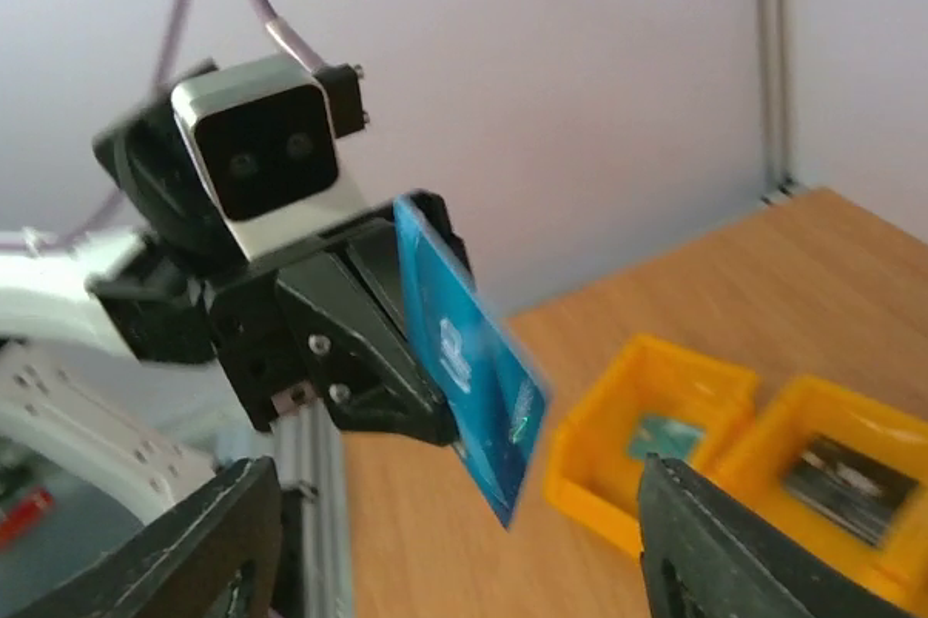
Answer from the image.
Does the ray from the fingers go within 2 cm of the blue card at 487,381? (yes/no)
yes
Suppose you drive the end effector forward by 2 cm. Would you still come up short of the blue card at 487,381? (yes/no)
yes
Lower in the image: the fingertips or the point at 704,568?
the point at 704,568
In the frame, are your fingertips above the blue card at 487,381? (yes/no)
no
